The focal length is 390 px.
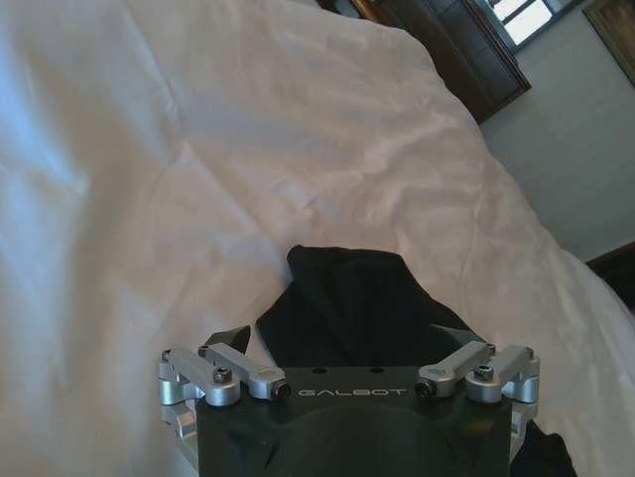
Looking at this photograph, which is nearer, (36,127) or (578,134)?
(36,127)

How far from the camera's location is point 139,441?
6.50 inches

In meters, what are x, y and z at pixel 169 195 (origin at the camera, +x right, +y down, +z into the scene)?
(-0.095, -0.030, 0.246)

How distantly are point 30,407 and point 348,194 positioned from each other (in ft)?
1.04

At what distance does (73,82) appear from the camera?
0.21m

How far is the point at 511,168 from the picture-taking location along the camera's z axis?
3212 millimetres

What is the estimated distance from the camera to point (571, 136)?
2977mm

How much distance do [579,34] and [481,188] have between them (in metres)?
2.69

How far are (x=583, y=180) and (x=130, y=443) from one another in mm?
3664

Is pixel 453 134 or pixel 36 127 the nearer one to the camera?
pixel 36 127

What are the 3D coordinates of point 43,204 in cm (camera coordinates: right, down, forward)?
(-12.8, -1.8, 17.9)

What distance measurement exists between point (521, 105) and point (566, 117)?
0.33 m

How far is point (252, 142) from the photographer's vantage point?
33.0 centimetres

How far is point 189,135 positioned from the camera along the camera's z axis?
0.28 metres

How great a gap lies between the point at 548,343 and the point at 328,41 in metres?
0.61

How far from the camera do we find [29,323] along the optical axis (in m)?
0.15

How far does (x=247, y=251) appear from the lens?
0.886ft

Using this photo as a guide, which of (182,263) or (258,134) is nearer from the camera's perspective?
(182,263)

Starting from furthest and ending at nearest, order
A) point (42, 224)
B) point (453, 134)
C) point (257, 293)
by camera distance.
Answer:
point (453, 134) → point (257, 293) → point (42, 224)

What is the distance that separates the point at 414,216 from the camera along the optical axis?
0.51 meters

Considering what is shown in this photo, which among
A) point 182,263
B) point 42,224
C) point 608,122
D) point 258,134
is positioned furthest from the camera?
point 608,122

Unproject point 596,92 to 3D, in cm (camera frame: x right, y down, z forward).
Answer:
(199.7, -108.4, 281.3)

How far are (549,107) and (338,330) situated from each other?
11.076ft
